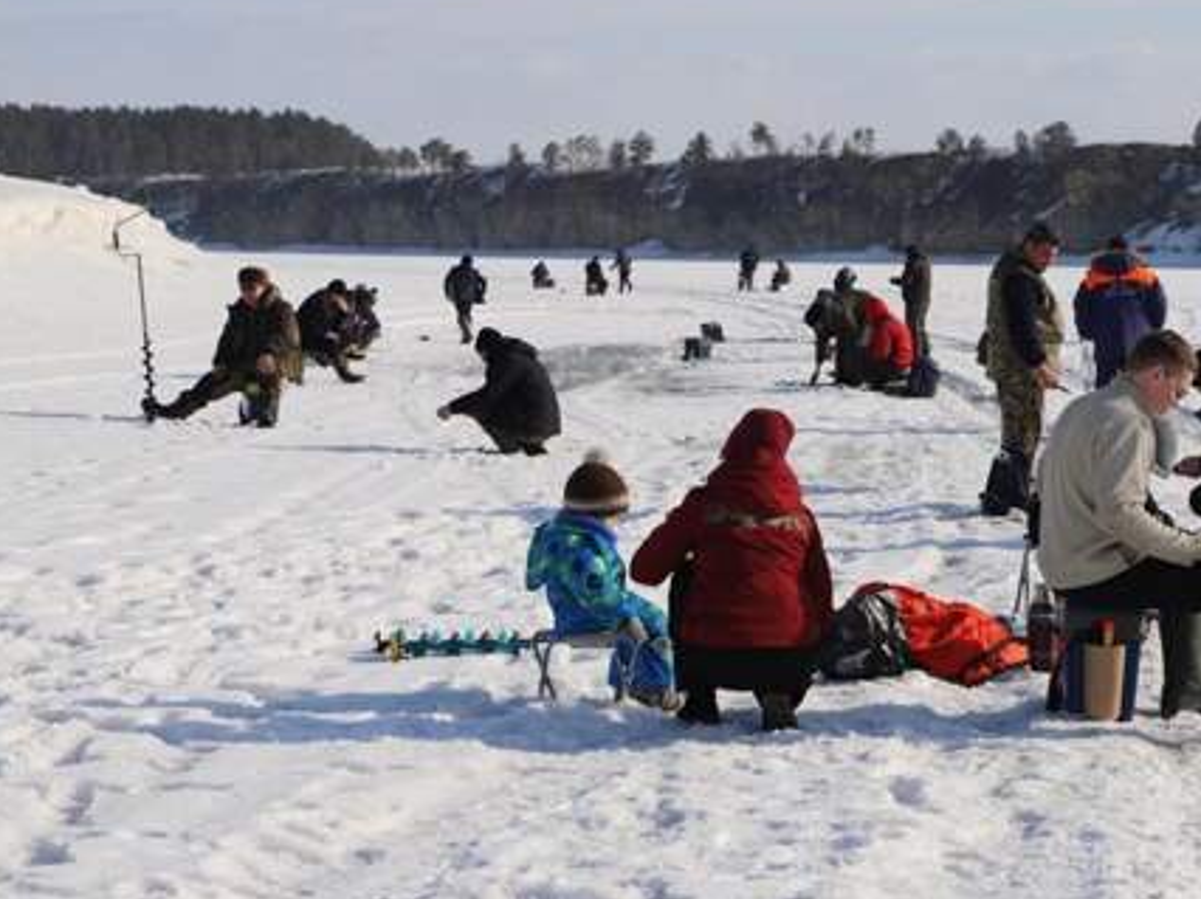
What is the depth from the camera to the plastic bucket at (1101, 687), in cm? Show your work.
Edge pixels: (1105, 642), (1100, 721)
Real size across the line of sight ≈ 28.3 cm
Size in the image = √((1105 - 1100)² + (721 - 642)²) = 79 px
Focal length ≈ 1750 px
Distance = focal length · real size / size in the image = 1750 · 28.3 / 79 = 626.9 cm
